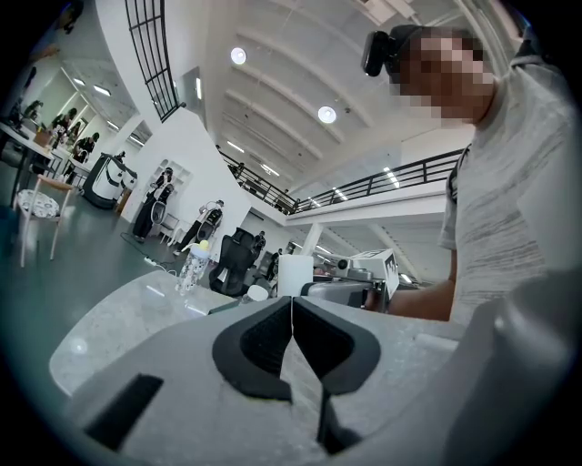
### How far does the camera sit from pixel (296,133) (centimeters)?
approximately 489.4 centimeters

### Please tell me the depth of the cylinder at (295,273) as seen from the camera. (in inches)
approximately 5.6 inches

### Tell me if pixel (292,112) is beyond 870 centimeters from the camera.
no

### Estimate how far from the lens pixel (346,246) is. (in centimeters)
approximately 477.8 centimeters

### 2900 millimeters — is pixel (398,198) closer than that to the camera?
yes

